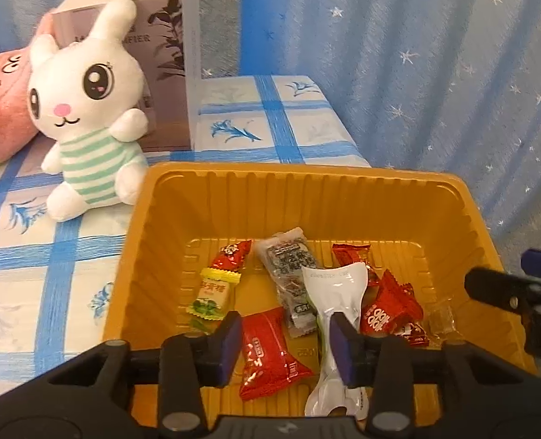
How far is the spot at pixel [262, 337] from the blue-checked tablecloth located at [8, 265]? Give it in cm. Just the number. 25.9
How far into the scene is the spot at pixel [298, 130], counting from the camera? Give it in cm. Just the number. 44.3
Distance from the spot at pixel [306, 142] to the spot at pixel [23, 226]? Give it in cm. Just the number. 33.9
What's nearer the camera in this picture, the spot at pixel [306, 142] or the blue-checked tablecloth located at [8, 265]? blue-checked tablecloth located at [8, 265]
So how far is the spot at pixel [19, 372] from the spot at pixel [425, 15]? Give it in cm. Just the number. 66.4
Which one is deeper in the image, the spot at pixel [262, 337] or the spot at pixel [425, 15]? spot at pixel [425, 15]
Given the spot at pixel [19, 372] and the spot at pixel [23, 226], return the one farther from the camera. spot at pixel [23, 226]
